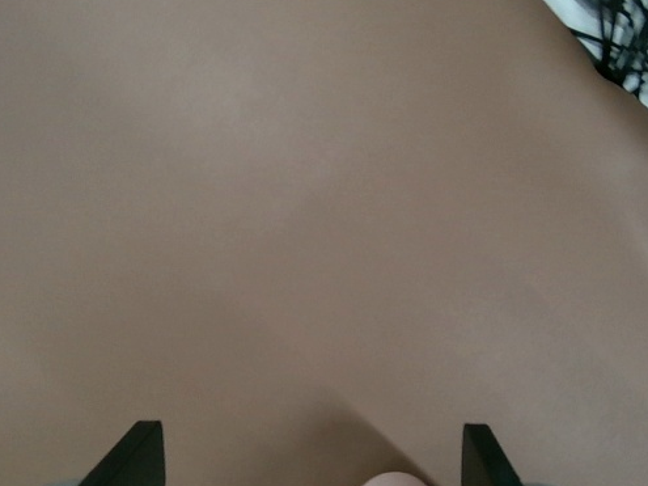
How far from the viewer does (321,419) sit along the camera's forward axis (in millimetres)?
553

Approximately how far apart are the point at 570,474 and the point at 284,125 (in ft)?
1.643

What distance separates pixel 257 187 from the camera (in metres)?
0.555

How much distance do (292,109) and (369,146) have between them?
9.2cm

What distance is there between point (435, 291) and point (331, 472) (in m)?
0.230

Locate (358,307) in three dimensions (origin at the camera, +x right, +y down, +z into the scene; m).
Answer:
(0.038, 0.070, 0.552)

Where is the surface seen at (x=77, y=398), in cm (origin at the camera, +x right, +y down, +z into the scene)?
(-26.9, 17.1, 55.9)

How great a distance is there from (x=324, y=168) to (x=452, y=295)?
197 mm

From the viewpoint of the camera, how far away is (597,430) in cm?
54.6

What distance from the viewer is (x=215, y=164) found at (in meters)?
0.556

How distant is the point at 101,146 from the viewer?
55.8cm

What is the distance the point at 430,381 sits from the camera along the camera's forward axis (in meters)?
0.550

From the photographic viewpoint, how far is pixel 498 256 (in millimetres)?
549

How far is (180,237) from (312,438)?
263mm

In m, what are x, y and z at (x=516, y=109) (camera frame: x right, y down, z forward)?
(0.210, -0.146, 0.548)

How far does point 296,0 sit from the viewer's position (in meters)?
0.553

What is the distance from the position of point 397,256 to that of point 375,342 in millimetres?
98

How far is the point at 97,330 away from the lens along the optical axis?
0.558 meters
